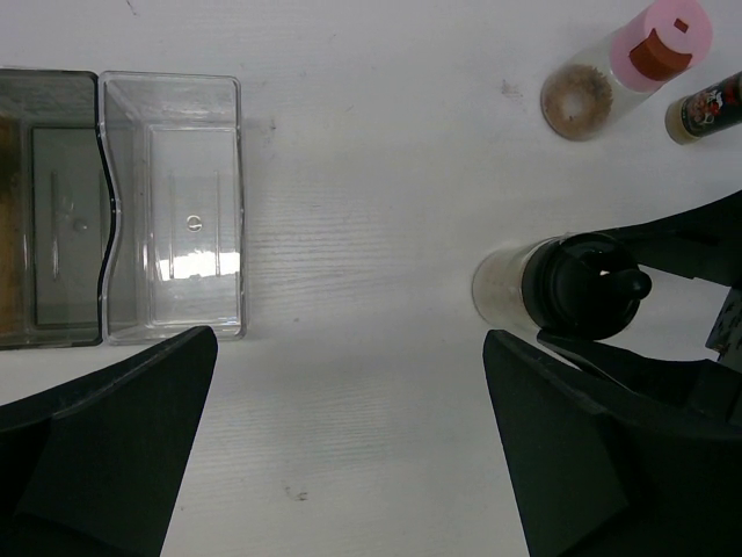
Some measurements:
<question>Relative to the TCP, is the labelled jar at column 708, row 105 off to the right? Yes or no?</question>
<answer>yes</answer>
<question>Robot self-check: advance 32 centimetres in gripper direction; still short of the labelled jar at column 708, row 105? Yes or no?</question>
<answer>no</answer>
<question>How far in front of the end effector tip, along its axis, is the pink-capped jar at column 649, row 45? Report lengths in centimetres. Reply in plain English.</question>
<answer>Depth-wise, along the approach, the pink-capped jar at column 649, row 45 lies in front of the fingers by 20 centimetres.</answer>
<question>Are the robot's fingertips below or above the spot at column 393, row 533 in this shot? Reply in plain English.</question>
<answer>In the shot, the robot's fingertips are above the spot at column 393, row 533.</answer>
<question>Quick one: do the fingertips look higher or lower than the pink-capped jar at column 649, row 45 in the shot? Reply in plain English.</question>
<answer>In the shot, the fingertips appear lower than the pink-capped jar at column 649, row 45.</answer>
